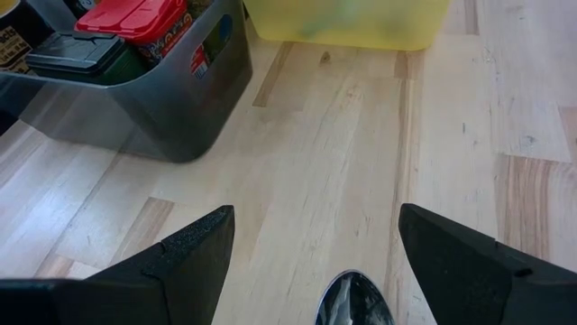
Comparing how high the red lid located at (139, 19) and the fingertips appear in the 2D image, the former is higher.
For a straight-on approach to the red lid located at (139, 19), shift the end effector 102mm left and 79mm up.
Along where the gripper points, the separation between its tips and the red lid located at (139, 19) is 97mm.
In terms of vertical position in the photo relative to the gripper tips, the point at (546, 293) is further down.
